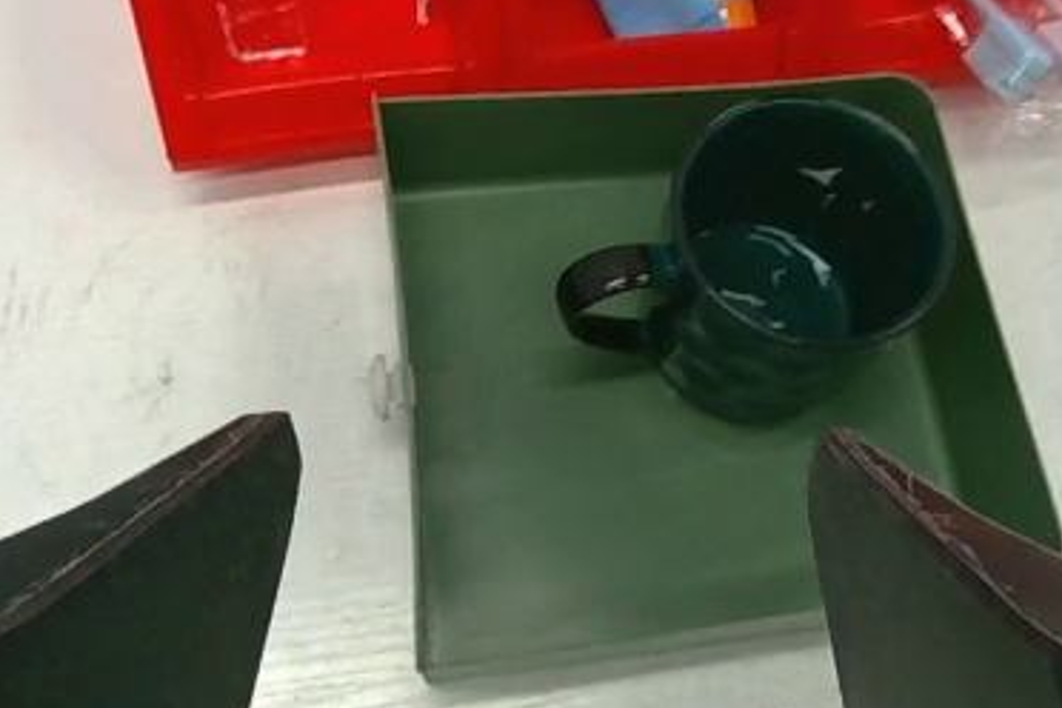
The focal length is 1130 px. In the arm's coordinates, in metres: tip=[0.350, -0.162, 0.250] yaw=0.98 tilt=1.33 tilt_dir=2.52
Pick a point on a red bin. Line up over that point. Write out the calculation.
Red bin: pixel (295, 109)
Going straight down, the gripper lands at: (482, 677)
Error right in the image ≈ -0.076 m
Error up in the image ≈ 0.185 m
Image right, in the arm's axes = (cos(yaw), sin(yaw)) = (cos(0.98), sin(0.98)) = (0.557, 0.830)
Image up, in the arm's axes = (-sin(yaw), cos(yaw)) = (-0.830, 0.557)
Move = error right × image right + error up × image up = -0.076 × (0.557, 0.830) + 0.185 × (-0.830, 0.557) = (-0.196, 0.040) m
Goal = tip + move = (0.350, -0.162) + (-0.196, 0.040) = (0.154, -0.122) m
Distance to move = √((-0.196)² + 0.040²) = 0.200 m
Lined up before moving (within 0.02 m)? 0.200 ≥ 0.02, so no
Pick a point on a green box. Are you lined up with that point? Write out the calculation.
Green box: pixel (506, 578)
Going straight down, the gripper lands at: (482, 677)
Error right in the image ≈ 0.007 m
Error up in the image ≈ 0.034 m
Image right, in the arm's axes = (cos(yaw), sin(yaw)) = (cos(0.98), sin(0.98)) = (0.557, 0.830)
Image up, in the arm's axes = (-sin(yaw), cos(yaw)) = (-0.830, 0.557)
Move = error right × image right + error up × image up = 0.007 × (0.557, 0.830) + 0.034 × (-0.830, 0.557) = (-0.024, 0.025) m
Goal = tip + move = (0.350, -0.162) + (-0.024, 0.025) = (0.326, -0.137) m
Distance to move = √((-0.024)² + 0.025²) = 0.035 m
Lined up (within 0.02 m)? 0.035 ≥ 0.02, so no
